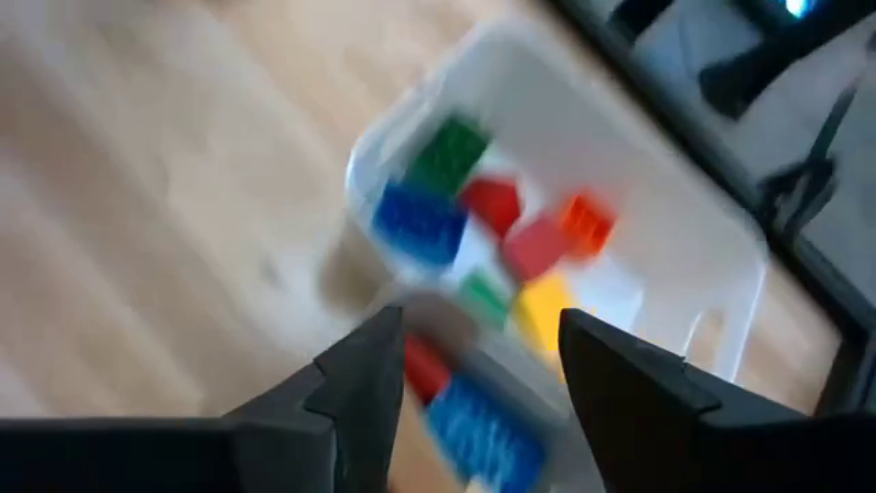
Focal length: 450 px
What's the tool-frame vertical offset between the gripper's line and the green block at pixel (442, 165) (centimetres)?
up by 1

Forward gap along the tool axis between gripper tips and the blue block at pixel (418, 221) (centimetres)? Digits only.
13

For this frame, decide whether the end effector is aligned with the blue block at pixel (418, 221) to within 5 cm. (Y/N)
Y

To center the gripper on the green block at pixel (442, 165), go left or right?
left

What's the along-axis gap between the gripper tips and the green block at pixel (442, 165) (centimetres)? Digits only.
16

